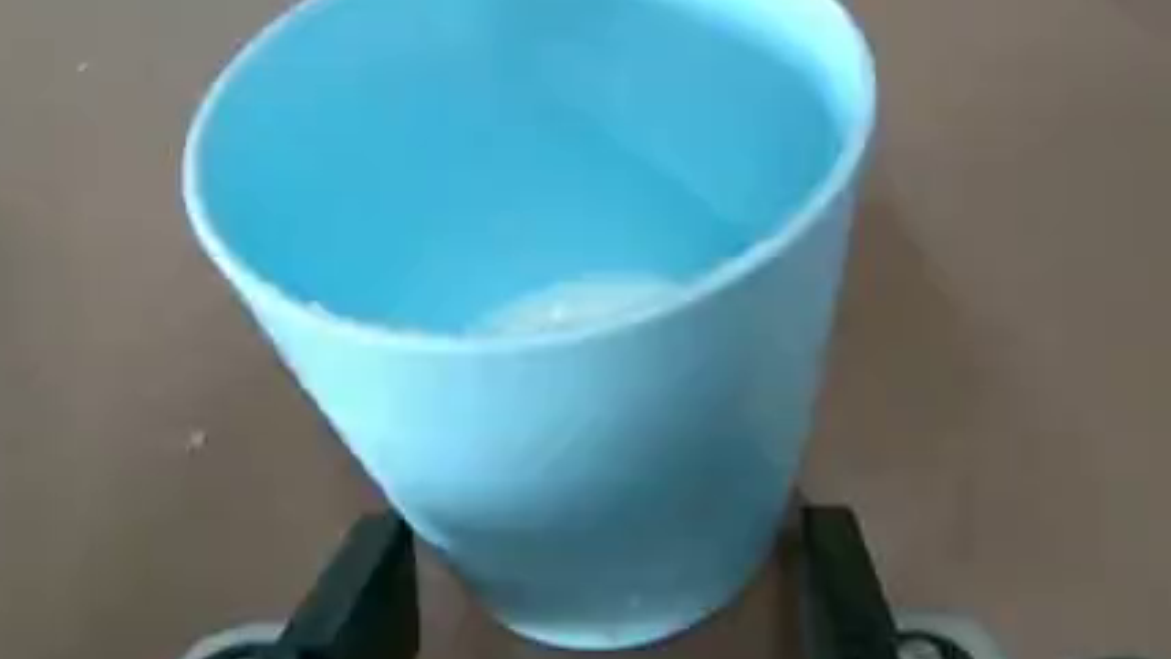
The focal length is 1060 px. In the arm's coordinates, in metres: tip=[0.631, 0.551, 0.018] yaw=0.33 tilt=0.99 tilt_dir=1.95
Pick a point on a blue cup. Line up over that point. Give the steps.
Blue cup: pixel (518, 190)
Going straight down, the gripper lands at: (620, 581)
Gap right in the image ≈ -0.012 m
Gap up in the image ≈ 0.038 m
Image right, in the arm's axes = (cos(yaw), sin(yaw)) = (cos(0.33), sin(0.33)) = (0.946, 0.324)
Image up, in the arm's axes = (-sin(yaw), cos(yaw)) = (-0.324, 0.946)
Move = gap right * image right + gap up * image up = -0.012 * (0.946, 0.324) + 0.038 * (-0.324, 0.946) = (-0.024, 0.032) m
Target = tip + move = (0.631, 0.551) + (-0.024, 0.032) = (0.607, 0.583) m
Distance to move = sqrt((-0.024)^2 + 0.032^2) = 0.040 m
Lined up before moving (within 0.02 m)? 0.040 >= 0.02, so no
